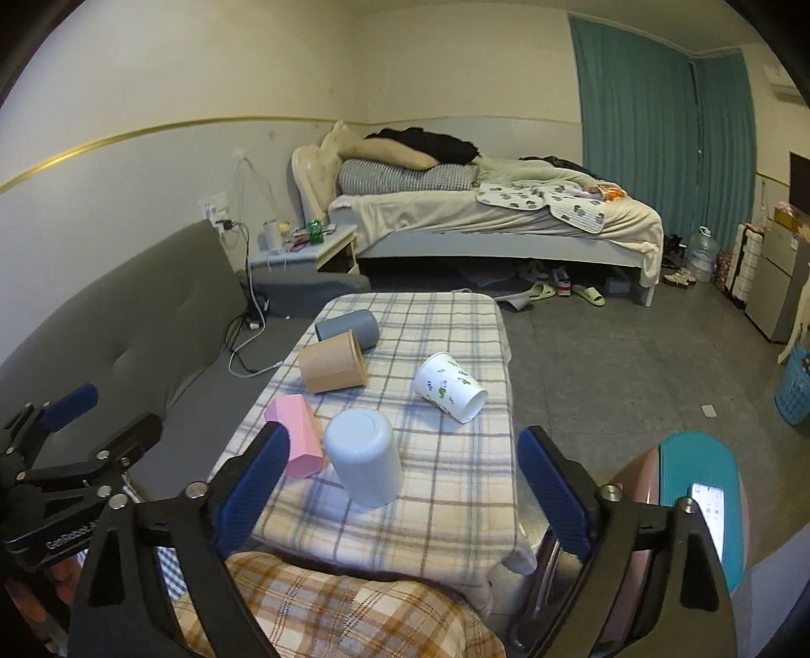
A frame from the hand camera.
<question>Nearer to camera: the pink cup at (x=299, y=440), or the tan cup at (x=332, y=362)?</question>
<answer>the pink cup</answer>
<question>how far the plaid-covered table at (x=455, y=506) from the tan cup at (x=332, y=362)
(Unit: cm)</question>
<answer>25.8 centimetres</answer>
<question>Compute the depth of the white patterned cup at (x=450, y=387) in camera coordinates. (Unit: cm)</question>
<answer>38.9 centimetres</answer>
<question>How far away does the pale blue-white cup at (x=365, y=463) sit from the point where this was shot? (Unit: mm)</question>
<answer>270 millimetres</answer>
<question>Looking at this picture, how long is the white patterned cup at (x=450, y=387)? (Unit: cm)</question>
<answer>10.4 centimetres</answer>
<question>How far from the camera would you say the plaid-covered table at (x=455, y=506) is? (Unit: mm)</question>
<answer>304 millimetres</answer>
